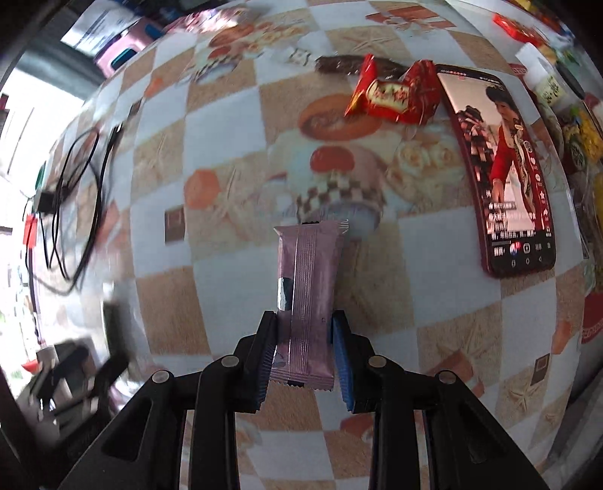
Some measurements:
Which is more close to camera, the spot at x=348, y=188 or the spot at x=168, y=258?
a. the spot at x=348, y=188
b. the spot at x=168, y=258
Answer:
a
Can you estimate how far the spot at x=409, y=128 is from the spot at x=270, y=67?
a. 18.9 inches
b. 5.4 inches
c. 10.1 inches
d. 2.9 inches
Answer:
b
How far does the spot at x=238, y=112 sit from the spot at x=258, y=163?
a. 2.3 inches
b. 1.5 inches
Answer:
a
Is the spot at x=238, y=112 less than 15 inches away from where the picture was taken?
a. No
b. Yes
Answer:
b
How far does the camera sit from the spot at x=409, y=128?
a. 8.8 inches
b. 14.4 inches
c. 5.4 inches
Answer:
c
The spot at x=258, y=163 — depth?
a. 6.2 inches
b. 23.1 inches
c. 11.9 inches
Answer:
a
